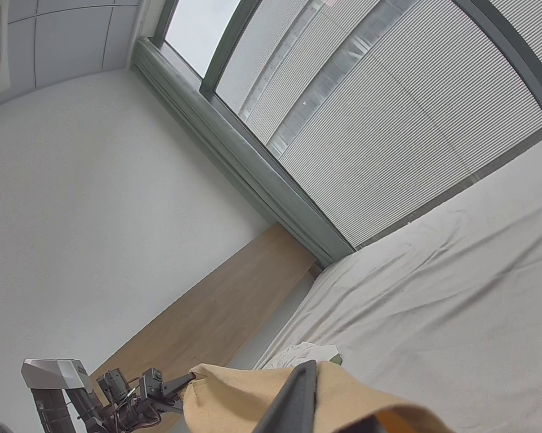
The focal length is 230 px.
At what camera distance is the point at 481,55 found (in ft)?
2.132

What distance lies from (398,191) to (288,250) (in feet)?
2.615

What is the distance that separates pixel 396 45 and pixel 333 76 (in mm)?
367

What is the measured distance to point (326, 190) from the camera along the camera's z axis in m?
1.471

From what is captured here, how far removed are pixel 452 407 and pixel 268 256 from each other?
129.0 centimetres

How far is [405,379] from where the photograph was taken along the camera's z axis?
0.329 m

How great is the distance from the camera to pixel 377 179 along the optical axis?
121.3cm

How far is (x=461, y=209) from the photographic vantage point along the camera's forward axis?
2.294 feet

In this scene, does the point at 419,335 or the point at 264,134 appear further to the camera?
the point at 264,134

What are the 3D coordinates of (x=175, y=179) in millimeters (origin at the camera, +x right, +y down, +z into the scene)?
(-651, -256, 1562)

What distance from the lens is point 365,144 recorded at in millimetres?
1187

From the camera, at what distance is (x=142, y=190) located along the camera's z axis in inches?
55.32

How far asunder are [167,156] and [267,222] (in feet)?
2.827

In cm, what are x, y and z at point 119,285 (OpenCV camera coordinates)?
(-77.6, 32.2, 106.3)

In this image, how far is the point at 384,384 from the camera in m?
0.359

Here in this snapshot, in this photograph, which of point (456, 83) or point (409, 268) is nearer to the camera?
point (409, 268)

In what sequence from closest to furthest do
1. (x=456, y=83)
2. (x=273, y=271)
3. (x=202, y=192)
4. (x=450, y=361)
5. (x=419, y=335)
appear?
(x=450, y=361), (x=419, y=335), (x=456, y=83), (x=273, y=271), (x=202, y=192)

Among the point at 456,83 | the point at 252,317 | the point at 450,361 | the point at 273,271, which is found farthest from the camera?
the point at 273,271

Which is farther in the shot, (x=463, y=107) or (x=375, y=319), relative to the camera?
(x=463, y=107)

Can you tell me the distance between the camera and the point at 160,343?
944mm

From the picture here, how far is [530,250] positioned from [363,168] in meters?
1.018

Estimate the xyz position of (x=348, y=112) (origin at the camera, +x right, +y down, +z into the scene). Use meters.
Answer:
(0.399, -0.575, 1.178)

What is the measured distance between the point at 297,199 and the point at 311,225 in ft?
0.617
